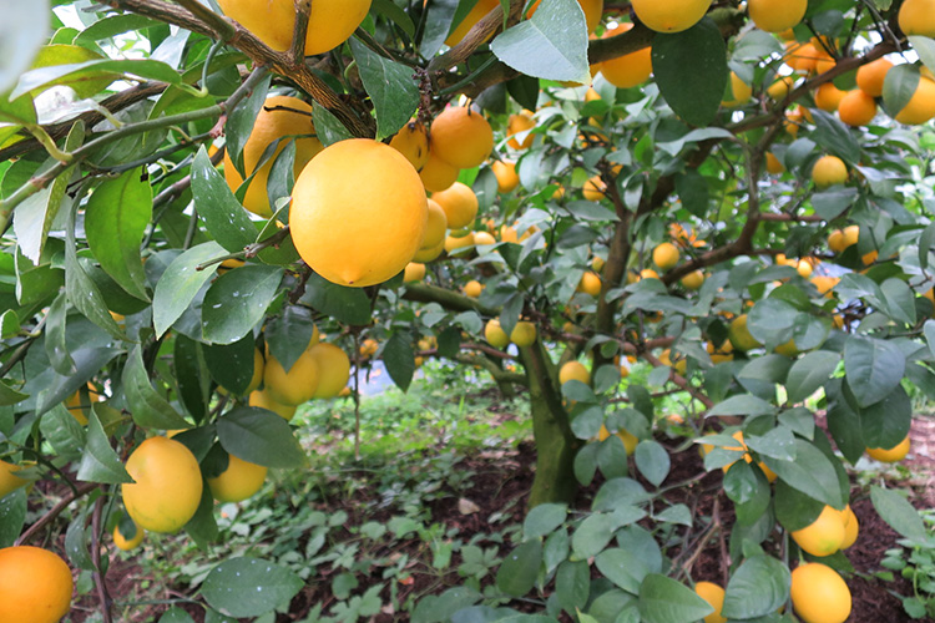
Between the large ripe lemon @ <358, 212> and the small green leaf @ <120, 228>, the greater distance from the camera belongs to the small green leaf.
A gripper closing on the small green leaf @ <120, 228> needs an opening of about 0.041 meters.
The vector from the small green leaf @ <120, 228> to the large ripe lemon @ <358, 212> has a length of 0.193 meters.
